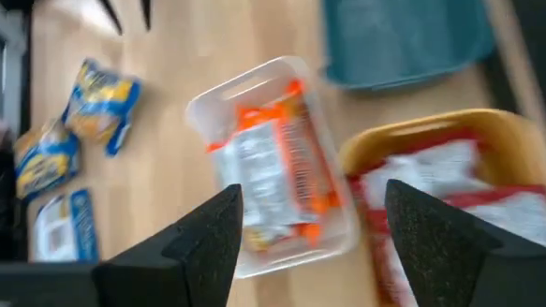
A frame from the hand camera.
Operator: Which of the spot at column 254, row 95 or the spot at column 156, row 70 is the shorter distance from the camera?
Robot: spot at column 254, row 95
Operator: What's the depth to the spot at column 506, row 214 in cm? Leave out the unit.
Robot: 22.7
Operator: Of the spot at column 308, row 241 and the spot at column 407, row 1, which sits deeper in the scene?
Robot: spot at column 407, row 1
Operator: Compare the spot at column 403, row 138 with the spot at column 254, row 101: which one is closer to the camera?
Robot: spot at column 403, row 138
